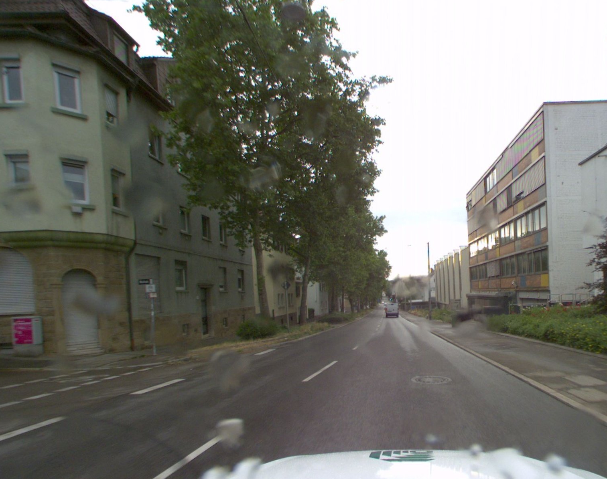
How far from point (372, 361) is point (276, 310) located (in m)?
30.1

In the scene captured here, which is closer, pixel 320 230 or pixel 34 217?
pixel 34 217

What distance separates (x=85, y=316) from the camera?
55.9 feet

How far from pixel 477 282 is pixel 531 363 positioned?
44.1 m

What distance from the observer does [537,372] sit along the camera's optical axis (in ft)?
22.0

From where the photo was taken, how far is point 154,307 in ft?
67.3

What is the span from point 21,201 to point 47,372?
6451 mm

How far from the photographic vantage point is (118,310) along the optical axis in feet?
58.2

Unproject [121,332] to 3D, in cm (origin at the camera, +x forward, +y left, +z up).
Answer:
(1765, 709, -384)

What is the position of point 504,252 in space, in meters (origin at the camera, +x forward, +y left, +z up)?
(36.23, -20.33, -1.01)

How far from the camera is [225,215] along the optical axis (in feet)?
59.2

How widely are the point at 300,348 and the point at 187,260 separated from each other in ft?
35.6

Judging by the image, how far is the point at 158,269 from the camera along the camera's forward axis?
69.3 feet

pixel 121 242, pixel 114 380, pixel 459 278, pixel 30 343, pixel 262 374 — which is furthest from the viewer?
pixel 459 278

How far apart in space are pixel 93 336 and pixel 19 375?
417 cm

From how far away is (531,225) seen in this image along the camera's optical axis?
2893 cm

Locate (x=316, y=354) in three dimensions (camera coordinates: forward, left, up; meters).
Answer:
(12.61, -0.48, -3.70)

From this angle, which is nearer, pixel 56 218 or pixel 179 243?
pixel 56 218

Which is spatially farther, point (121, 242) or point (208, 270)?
point (208, 270)

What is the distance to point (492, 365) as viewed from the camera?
323 inches

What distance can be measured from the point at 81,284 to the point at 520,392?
650 inches

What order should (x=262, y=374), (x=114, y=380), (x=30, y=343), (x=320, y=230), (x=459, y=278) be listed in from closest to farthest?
(x=262, y=374) < (x=114, y=380) < (x=30, y=343) < (x=320, y=230) < (x=459, y=278)

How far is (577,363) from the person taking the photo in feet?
23.5
